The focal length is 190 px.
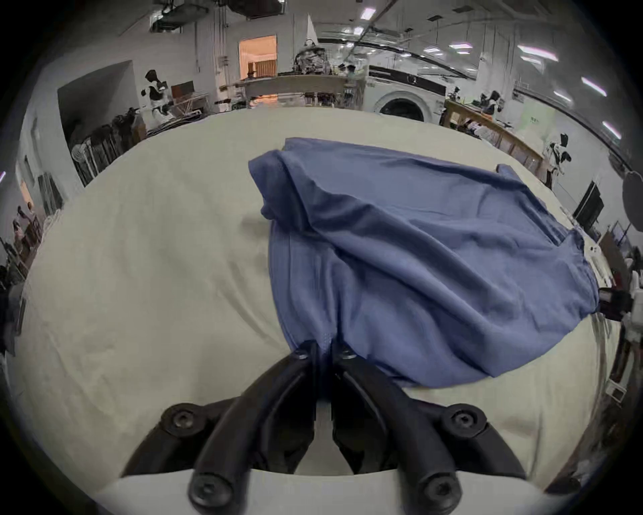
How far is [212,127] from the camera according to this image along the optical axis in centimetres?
39.7

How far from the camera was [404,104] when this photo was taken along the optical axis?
0.947 m

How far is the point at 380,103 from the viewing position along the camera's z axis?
958 millimetres

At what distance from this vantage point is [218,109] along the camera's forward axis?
362.2 centimetres

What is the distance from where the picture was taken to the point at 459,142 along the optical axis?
1.607 ft
